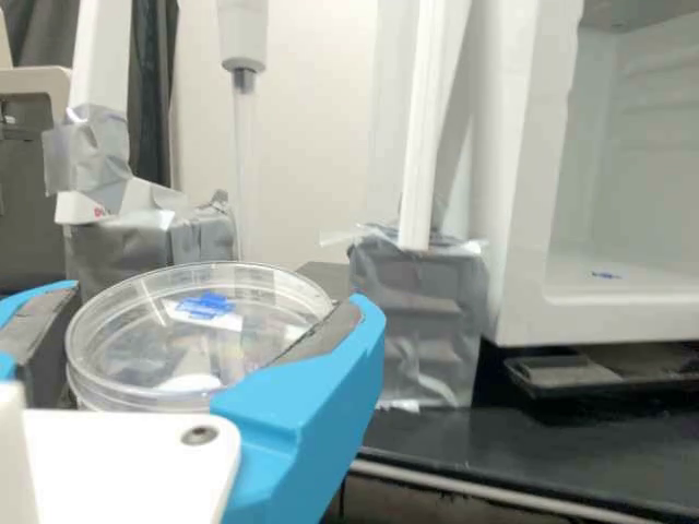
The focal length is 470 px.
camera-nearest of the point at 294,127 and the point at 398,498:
The point at 398,498
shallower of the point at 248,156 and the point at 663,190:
The point at 248,156
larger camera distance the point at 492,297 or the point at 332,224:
The point at 332,224
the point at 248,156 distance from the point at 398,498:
10.1 inches
